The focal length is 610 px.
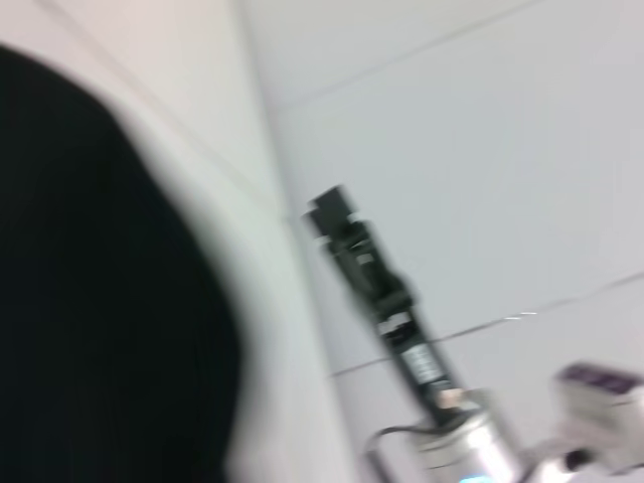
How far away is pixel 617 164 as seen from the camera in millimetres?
654

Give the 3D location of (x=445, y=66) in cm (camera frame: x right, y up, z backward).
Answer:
(15.1, 20.6, -71.5)

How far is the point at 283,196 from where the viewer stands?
2.420 feet

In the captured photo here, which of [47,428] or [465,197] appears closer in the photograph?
[47,428]

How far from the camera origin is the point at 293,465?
485 mm

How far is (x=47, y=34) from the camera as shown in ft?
1.08

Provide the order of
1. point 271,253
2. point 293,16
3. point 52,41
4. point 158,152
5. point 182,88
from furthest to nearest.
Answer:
point 293,16, point 271,253, point 182,88, point 158,152, point 52,41

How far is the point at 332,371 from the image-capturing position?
69.2 cm

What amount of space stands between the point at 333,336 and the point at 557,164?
1.016ft

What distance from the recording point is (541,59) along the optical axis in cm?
68.9

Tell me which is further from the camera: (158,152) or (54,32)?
(158,152)

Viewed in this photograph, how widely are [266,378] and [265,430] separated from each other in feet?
0.16

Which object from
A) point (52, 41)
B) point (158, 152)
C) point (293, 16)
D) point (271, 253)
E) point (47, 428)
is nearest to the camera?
point (47, 428)

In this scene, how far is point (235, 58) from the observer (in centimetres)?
73.9

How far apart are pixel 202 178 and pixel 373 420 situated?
0.34m

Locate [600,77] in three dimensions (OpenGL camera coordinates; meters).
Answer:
(0.308, 0.180, -0.670)

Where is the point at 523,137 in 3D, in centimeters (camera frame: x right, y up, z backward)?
(23.0, 11.9, -68.2)

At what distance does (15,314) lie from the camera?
0.737ft

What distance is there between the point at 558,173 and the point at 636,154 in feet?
0.26

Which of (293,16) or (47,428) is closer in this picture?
(47,428)

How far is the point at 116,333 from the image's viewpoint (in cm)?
27.4

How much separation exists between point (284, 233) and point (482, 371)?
0.26 metres

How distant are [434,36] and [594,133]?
0.21 meters
